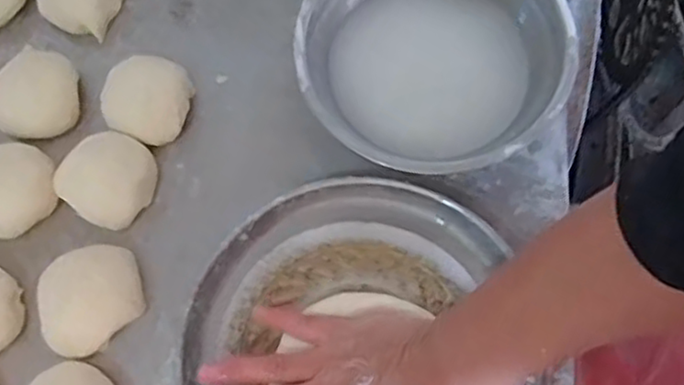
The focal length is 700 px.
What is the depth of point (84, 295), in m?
0.460
